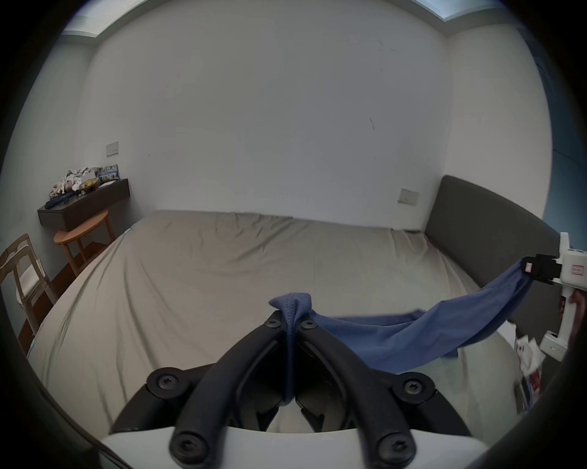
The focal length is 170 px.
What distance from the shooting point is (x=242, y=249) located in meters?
0.709

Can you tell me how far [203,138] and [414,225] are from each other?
1.546 metres

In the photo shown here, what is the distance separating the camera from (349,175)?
0.949m

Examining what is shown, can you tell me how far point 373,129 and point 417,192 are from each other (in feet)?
1.812

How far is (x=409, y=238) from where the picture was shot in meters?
1.018

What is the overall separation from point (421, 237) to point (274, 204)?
1.067 m

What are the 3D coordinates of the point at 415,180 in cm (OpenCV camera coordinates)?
(82.9, -37.2, 96.4)

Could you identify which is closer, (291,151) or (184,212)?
(291,151)

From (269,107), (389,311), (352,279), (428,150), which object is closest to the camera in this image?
(389,311)

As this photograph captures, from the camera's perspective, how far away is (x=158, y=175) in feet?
2.832

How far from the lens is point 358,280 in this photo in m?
0.615

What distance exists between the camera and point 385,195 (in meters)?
1.011

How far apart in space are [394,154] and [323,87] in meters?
0.574

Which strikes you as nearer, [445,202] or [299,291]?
[299,291]

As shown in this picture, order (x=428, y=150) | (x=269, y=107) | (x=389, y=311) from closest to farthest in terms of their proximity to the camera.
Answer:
(x=389, y=311) < (x=269, y=107) < (x=428, y=150)

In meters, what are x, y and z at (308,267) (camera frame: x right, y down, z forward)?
(0.058, 0.121, 0.657)

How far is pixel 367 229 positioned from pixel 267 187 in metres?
0.677

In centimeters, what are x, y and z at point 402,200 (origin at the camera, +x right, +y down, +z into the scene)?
(74.4, -23.8, 103.0)

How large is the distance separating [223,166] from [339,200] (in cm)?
71.5

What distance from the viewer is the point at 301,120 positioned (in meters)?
0.794

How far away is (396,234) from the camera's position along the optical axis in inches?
41.23

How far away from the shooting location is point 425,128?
78.7cm

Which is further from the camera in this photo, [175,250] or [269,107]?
[269,107]
